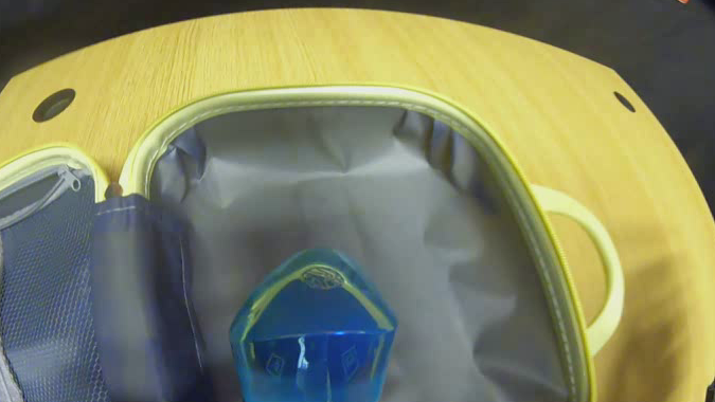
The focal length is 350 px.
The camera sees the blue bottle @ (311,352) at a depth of 2.9 in.
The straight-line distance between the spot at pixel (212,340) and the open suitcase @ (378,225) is 5.5 in.
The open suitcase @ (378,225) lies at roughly 9.3 in from the camera.
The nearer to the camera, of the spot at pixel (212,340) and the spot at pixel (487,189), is the spot at pixel (212,340).
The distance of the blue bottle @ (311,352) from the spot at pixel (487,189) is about 7.1 in.
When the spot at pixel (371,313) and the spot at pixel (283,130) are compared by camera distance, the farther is the spot at pixel (283,130).
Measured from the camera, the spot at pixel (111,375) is 3.8 in away.
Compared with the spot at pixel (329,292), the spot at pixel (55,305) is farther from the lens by 1.5 in.
